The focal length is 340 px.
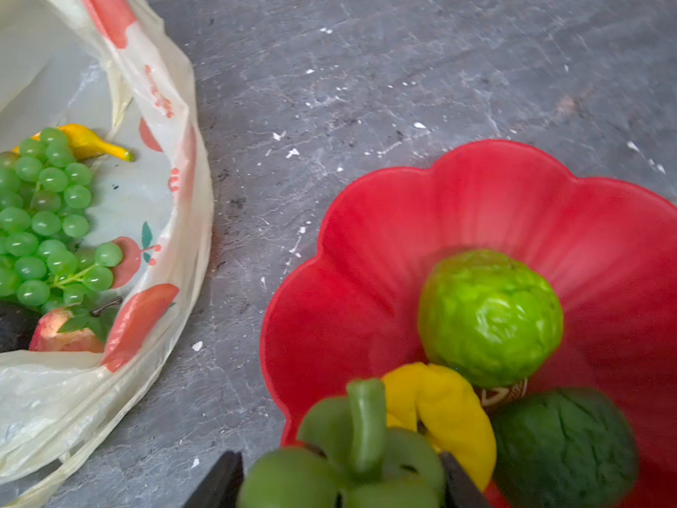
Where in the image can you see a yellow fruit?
(448, 411)

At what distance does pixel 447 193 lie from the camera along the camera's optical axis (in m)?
0.233

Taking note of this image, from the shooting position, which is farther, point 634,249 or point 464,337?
point 634,249

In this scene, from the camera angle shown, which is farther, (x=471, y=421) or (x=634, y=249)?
(x=634, y=249)

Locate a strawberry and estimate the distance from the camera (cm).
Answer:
(64, 339), 21.5 cm

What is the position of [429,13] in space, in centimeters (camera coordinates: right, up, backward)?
(9.0, 22.2, -35.1)

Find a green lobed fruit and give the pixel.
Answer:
(290, 500)

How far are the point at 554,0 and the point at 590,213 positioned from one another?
24.2 cm

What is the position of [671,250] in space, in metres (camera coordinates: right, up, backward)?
(0.185, 0.002, -0.190)

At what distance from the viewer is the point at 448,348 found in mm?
177

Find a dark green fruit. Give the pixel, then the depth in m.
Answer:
(564, 453), 0.149 m

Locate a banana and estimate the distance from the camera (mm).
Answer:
(94, 144), 318 mm

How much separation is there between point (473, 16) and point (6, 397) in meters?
0.449

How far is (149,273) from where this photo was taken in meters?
0.192

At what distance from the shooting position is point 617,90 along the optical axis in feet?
0.942

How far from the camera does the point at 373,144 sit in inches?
11.74

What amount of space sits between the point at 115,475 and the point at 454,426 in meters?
0.224

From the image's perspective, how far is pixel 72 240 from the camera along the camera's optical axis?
29.8 cm

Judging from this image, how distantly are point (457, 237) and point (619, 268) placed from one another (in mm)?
96

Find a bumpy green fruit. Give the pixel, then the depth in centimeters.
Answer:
[490, 316], 16.2 centimeters

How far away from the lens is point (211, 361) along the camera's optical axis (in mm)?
244

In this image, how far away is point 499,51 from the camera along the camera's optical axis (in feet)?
1.051
